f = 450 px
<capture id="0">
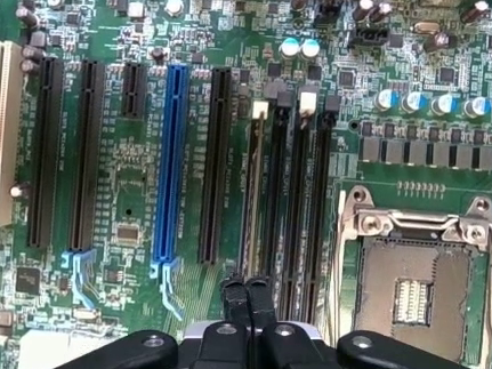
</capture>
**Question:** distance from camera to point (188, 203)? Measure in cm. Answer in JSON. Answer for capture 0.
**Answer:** {"answer_cm": 21.3}

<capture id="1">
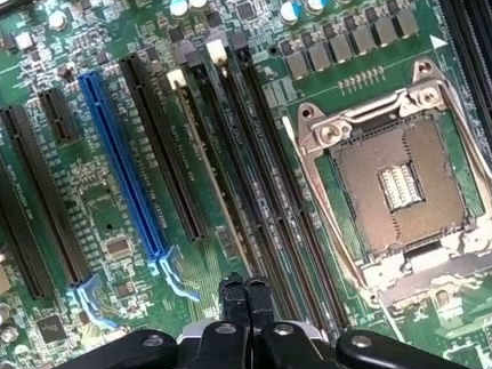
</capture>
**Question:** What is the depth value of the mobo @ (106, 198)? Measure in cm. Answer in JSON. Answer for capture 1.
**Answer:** {"answer_cm": 21.2}

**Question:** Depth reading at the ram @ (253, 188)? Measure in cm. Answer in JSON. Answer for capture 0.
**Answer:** {"answer_cm": 20.9}

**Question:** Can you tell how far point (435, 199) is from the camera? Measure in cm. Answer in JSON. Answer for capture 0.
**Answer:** {"answer_cm": 21.4}

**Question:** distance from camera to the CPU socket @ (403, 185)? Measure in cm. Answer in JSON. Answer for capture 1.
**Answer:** {"answer_cm": 21.4}

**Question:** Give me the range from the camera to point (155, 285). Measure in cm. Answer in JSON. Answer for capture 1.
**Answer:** {"answer_cm": 21.7}

